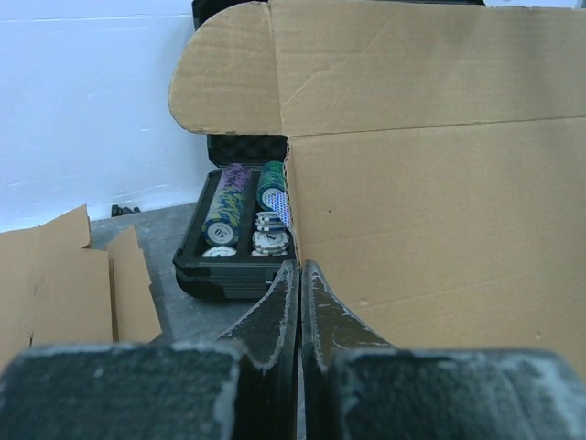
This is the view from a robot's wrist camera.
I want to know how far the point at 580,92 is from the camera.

It's roughly 215 mm from the lens.

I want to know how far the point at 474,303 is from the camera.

It's roughly 221 mm from the lens.

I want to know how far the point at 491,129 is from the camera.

It's roughly 206 mm from the lens.

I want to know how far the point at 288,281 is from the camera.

It's roughly 120 mm from the lens.

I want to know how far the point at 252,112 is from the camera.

It's roughly 169 mm from the lens.

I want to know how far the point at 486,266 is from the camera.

It's roughly 219 mm from the lens.

